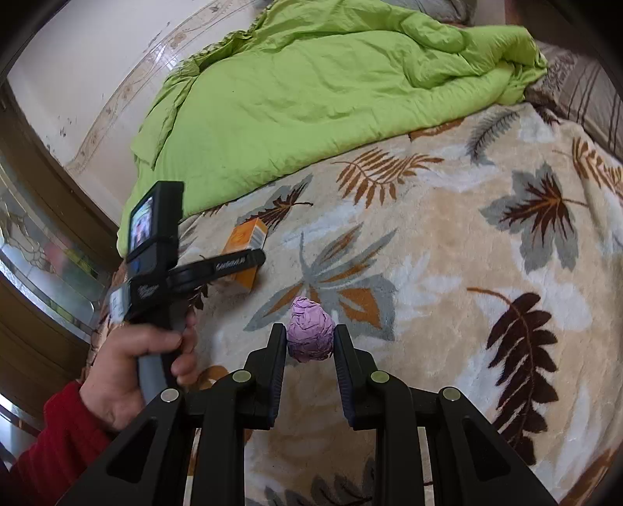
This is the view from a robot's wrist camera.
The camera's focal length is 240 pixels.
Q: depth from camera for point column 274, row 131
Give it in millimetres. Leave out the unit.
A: 427
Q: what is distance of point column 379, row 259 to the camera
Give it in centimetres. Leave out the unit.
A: 21.7
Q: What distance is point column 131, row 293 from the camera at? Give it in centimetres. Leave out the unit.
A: 13.3
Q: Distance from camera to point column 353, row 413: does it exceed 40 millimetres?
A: yes
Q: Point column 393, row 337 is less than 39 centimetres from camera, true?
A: yes
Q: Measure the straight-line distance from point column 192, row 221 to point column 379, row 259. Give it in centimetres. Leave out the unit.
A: 44.6
